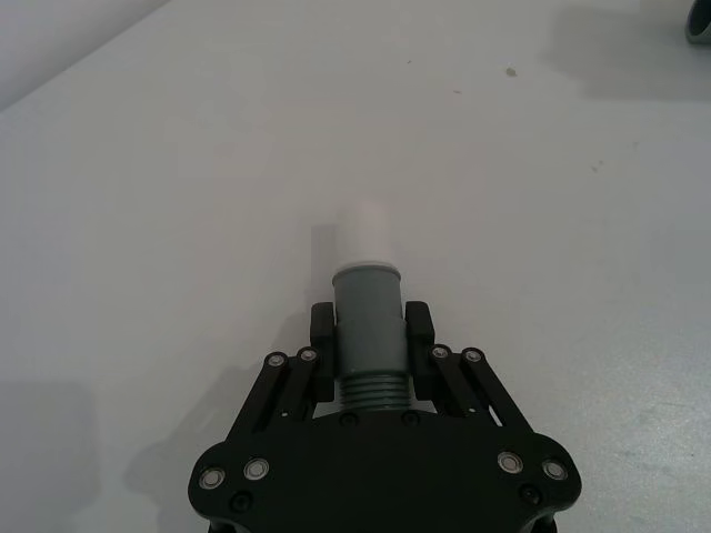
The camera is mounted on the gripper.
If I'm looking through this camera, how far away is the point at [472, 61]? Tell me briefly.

0.245 metres or so.

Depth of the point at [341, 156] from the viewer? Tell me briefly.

0.222 metres, roughly.

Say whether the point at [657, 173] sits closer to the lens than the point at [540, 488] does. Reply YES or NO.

NO

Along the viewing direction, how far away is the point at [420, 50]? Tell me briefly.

Roughly 0.252 metres from the viewpoint.

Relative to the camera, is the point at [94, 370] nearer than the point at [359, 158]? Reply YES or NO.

YES

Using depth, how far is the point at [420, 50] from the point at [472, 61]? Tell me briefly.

About 0.031 metres.

